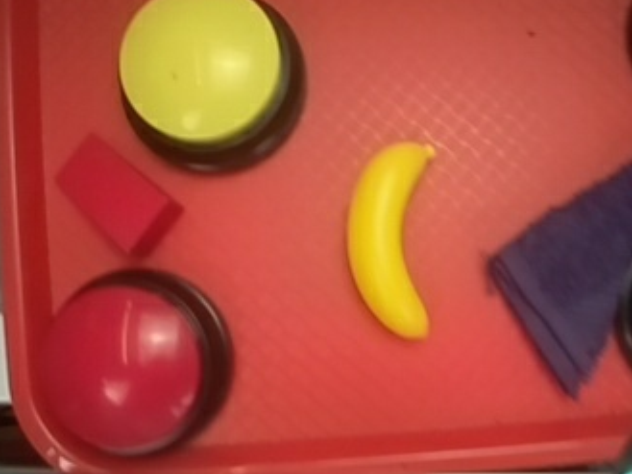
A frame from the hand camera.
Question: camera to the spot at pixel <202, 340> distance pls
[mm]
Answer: 269

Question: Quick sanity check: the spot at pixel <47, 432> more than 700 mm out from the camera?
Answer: no

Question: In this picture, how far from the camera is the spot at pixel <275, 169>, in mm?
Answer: 298

